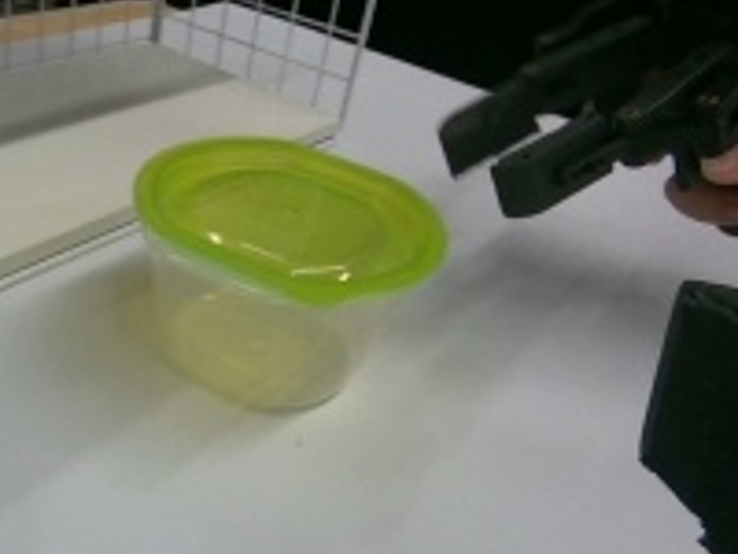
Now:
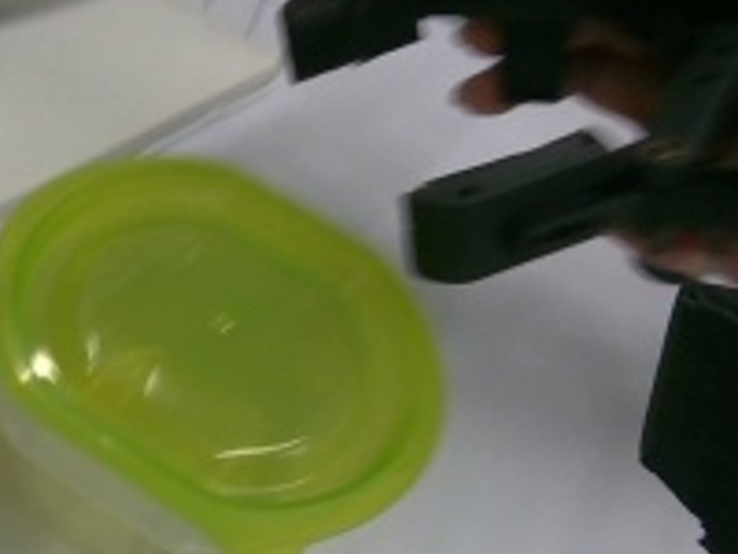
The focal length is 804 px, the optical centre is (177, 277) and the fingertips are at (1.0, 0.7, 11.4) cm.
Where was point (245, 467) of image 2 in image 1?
[313, 278]
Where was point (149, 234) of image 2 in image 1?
[237, 178]
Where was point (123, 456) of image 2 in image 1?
[234, 263]
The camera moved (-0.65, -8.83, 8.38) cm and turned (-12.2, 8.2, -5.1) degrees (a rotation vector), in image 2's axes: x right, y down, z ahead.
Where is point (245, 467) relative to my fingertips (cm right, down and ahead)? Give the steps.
Same point in image 1: (313, 278)
Lens distortion: small
Corrected for the turn = (313, 278) rotated by (12.2, -8.2, 5.1) degrees = (205, 113)
Shift in y = 113 - 467 = -354 px
Pixels from centre = 113 - 277 = -164 px
Depth = (focal length * move down - pixels from centre * move ahead) / shift = (804 * (-8.83) - (-164) * 8.38) / (-354) = (-7099.32 - (-1374.32)) / (-354) = -5725 / (-354) = 16.2 cm
Right of the camera = (x - centre x) * depth / focal length = (245 - 177) * 16.2 / 804 = 1.4 cm
Down from the camera = (y - centre y) * depth / focal length = (467 - 277) * 16.2 / 804 = 3.8 cm
From the fingertips = (right, down, depth) - fingertips = (1.4, 3.8, 16.2) - (1.0, 0.7, 11.4) = (0.4, 3.1, 4.8) cm
Between the fingers? no
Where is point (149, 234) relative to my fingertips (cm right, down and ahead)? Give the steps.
Same point in image 1: (237, 178)
Lens distortion: small
Corrected for the turn = (237, 178) rotated by (12.2, -8.2, 5.1) degrees = (138, -2)
Shift in y = -2 - 234 = -236 px
Pixels from centre = -2 - 277 = -279 px
Depth = (focal length * move down - pixels from centre * move ahead) / shift = (804 * (-8.83) - (-279) * 8.38) / (-236) = (-7099.32 - (-2338.02)) / (-236) = -4761.3 / (-236) = 20.2 cm
Right of the camera = (x - centre x) * depth / focal length = (149 - 177) * 20.2 / 804 = -0.7 cm
Down from the camera = (y - centre y) * depth / focal length = (234 - 277) * 20.2 / 804 = -1.1 cm
From the fingertips = (right, down, depth) - fingertips = (-0.7, -1.1, 20.2) - (1.0, 0.7, 11.4) = (-1.7, -1.8, 8.8) cm
Between the fingers? no
